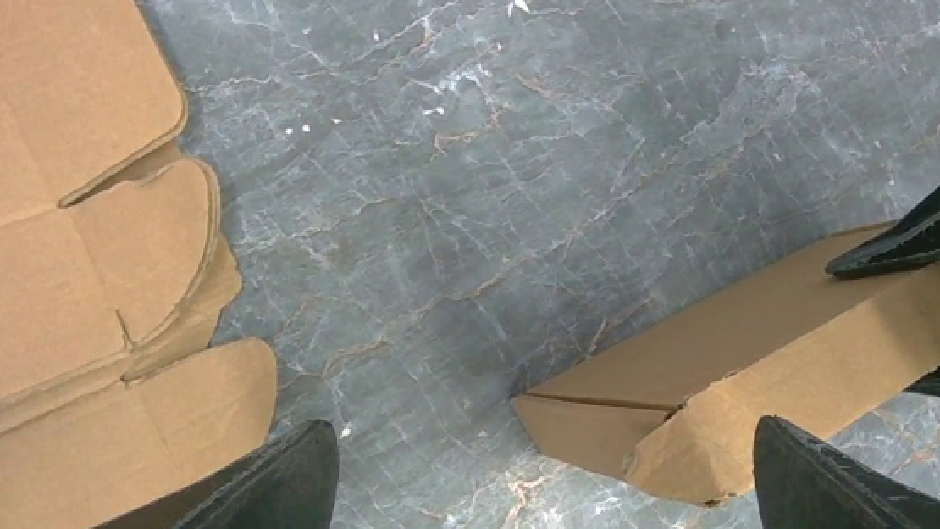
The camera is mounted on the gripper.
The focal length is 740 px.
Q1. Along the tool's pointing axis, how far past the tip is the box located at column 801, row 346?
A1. 6.3 cm

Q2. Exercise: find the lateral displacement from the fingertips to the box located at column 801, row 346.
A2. right 8.0 cm

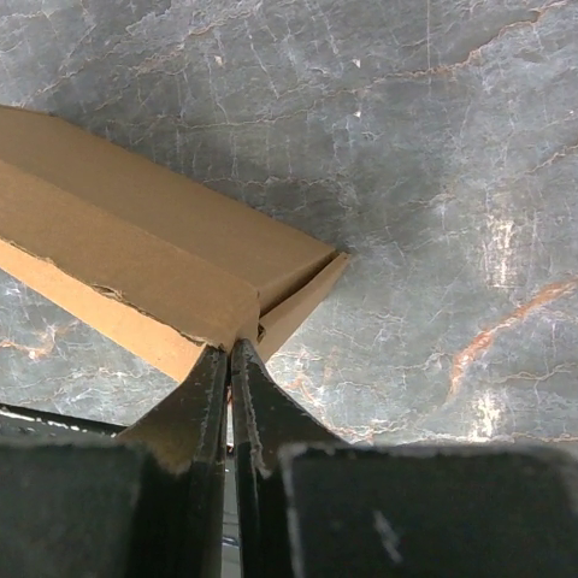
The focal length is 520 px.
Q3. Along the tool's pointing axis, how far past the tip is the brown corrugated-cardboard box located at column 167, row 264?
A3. 2.8 cm

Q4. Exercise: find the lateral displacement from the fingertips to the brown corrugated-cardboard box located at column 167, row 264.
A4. left 1.9 cm

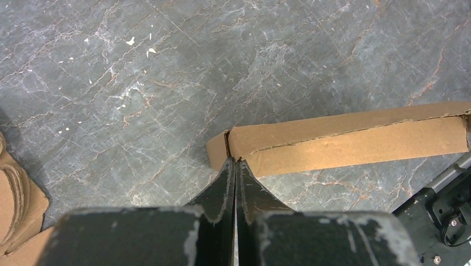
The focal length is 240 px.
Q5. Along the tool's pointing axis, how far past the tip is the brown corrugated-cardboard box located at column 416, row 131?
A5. 3.3 cm

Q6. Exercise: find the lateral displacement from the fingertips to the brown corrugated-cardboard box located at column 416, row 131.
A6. right 13.5 cm

